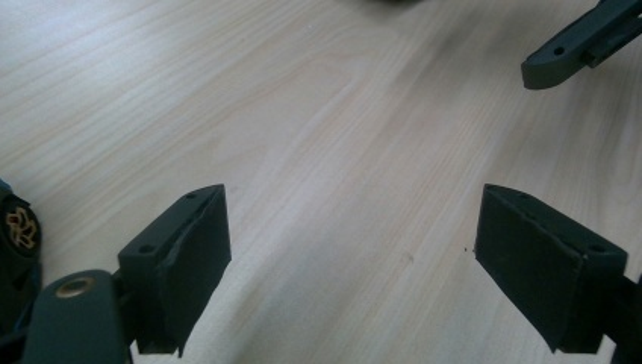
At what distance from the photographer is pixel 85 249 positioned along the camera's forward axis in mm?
134

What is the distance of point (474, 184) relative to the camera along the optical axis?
17.2 cm

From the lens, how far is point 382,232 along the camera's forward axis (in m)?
0.152

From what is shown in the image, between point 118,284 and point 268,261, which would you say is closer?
point 118,284

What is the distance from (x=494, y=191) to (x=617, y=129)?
0.638 feet

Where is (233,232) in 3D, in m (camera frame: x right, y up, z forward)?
(-0.038, -0.023, 0.144)

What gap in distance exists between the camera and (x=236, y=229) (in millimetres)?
145

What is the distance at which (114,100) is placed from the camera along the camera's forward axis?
6.78 inches

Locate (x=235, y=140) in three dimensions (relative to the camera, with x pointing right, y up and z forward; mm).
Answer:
(-43, 21, 168)

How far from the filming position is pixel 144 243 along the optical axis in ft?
0.217

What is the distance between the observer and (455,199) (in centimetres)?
16.6

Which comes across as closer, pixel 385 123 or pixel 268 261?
pixel 268 261

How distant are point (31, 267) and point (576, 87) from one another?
0.316m

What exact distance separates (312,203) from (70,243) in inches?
4.05

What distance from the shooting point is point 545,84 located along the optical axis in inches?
5.28

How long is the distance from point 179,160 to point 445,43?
19.1 cm

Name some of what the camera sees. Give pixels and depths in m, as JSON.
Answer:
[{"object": "gold emblem", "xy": [17, 228], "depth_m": 0.123}]

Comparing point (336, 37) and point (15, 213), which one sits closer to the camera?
point (15, 213)
